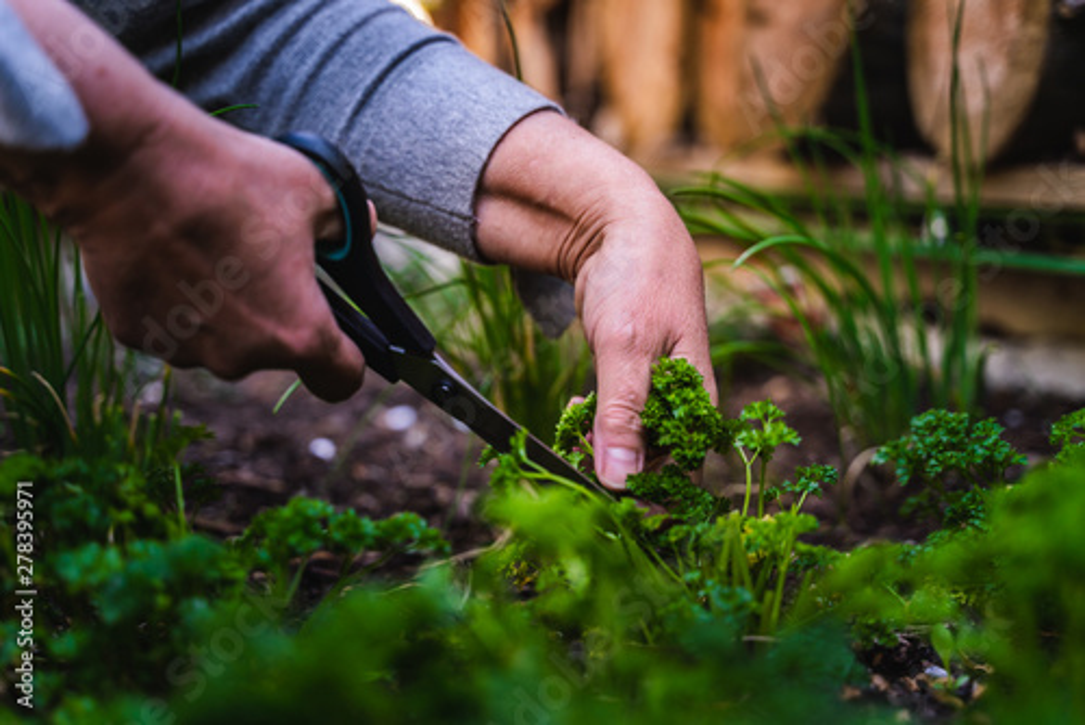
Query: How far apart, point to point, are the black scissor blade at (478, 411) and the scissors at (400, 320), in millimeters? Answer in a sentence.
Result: The direct distance between the black scissor blade at (478, 411) and the scissors at (400, 320) works out to 48 mm.
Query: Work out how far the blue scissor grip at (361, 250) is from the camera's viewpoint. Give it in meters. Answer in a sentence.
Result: In this image, the depth of the blue scissor grip at (361, 250) is roughly 0.465 m.
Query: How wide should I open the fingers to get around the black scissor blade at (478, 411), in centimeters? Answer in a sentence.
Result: The width across the black scissor blade at (478, 411) works out to 1.3 cm.
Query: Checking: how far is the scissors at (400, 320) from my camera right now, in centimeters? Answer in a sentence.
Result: From the lens, the scissors at (400, 320) is about 48.3 cm away.
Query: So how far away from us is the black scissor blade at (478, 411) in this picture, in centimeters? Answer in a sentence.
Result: The black scissor blade at (478, 411) lies at roughly 48.8 cm from the camera.
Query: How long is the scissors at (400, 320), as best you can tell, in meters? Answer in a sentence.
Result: From one end to the other, the scissors at (400, 320) is roughly 0.191 m.
